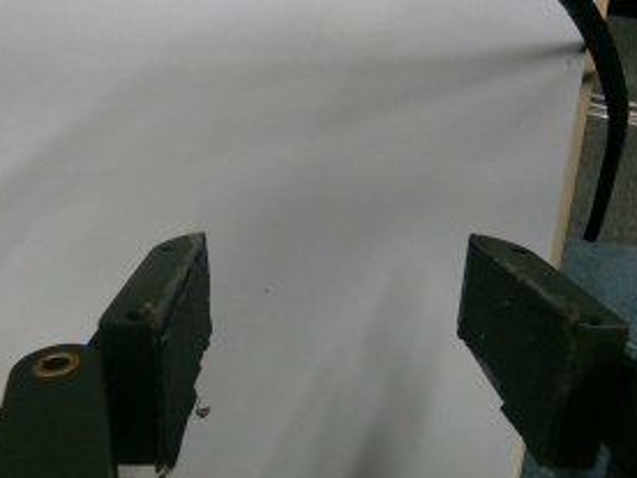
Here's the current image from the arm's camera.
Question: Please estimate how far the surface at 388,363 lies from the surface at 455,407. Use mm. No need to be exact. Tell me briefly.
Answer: Best guess: 22 millimetres.

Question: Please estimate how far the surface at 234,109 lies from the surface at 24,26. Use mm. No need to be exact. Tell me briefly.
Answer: Best guess: 148 millimetres.

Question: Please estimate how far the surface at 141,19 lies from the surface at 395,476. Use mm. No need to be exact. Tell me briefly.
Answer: Best guess: 261 millimetres.

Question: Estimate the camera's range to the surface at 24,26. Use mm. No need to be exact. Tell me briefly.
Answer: Approximately 270 millimetres.

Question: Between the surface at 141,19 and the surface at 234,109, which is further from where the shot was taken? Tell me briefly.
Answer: I'd go with the surface at 141,19.

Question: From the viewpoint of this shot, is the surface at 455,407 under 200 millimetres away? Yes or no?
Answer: Yes

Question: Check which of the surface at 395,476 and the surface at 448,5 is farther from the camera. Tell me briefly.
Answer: Looks like the surface at 448,5.

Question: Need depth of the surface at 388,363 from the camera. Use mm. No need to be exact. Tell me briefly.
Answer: About 149 millimetres from the camera.

